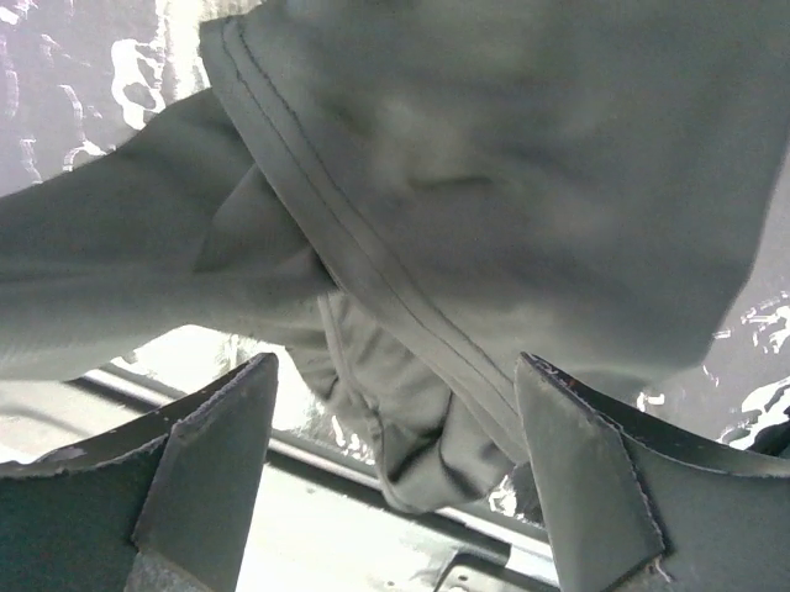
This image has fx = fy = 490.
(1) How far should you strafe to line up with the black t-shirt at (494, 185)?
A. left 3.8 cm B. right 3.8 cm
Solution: B
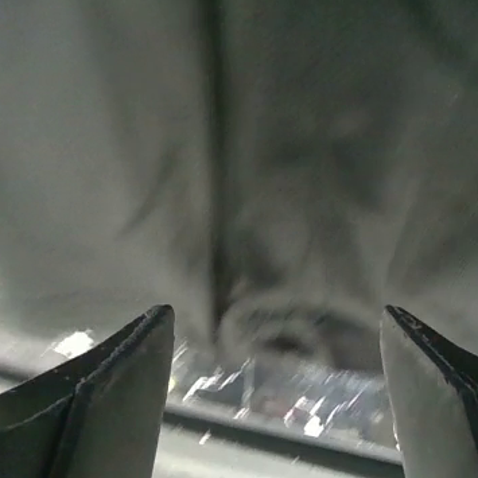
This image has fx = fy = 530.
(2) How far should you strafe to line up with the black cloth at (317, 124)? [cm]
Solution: right 1.1 cm
